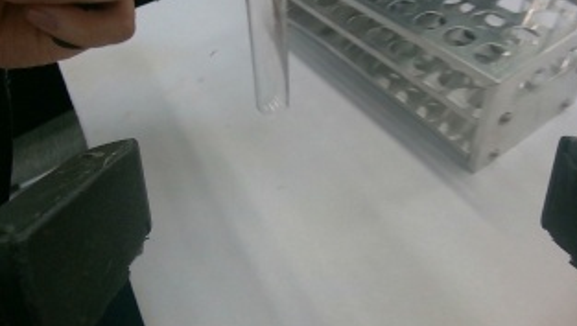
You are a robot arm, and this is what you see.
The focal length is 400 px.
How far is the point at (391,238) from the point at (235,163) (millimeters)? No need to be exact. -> About 122 mm.
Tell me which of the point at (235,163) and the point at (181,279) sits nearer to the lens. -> The point at (181,279).
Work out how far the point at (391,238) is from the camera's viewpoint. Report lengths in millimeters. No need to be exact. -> About 227 mm.
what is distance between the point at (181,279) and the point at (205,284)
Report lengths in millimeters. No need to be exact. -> About 16 mm.
